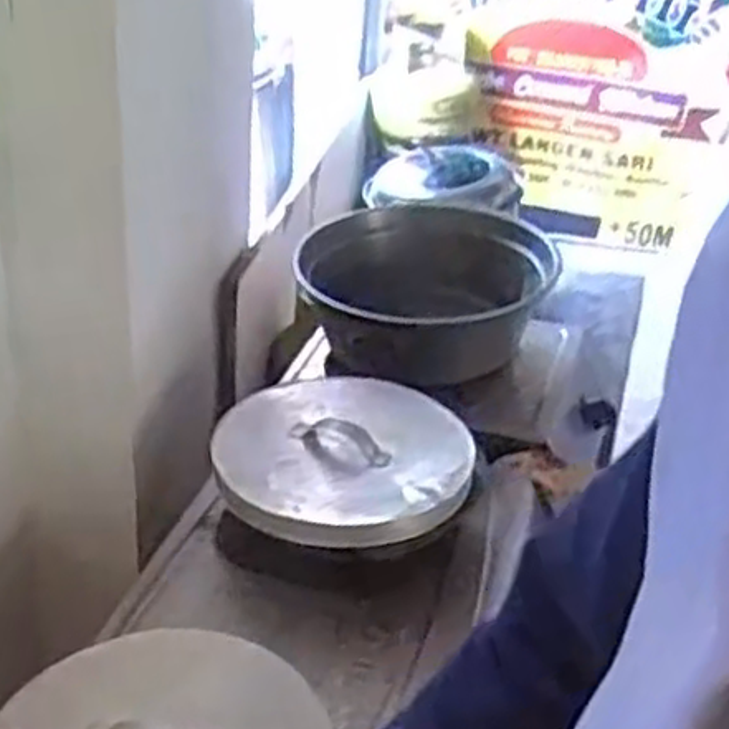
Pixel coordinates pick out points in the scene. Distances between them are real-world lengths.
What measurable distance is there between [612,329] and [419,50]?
108.5 cm

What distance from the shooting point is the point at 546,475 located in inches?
47.08

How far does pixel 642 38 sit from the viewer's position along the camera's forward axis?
2.428 m

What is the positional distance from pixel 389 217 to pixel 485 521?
20.06 inches

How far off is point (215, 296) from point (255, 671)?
90.0 cm

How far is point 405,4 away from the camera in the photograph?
7.999ft

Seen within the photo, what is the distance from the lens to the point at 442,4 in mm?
2452

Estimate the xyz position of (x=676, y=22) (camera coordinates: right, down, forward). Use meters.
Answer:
(0.622, -0.692, 2.400)

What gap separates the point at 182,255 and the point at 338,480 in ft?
1.964

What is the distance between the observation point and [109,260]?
138.7 centimetres

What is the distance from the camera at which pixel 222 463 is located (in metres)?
1.045

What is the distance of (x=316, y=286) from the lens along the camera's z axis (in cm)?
125.1

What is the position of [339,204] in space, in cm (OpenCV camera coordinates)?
(-5.3, -29.9, 209.9)

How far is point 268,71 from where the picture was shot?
7.908 ft

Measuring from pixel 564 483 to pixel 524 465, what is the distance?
0.146ft

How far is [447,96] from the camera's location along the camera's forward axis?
2.517m

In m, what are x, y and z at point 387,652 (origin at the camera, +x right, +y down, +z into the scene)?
(0.018, 0.247, 0.941)

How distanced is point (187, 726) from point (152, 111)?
28.63 inches
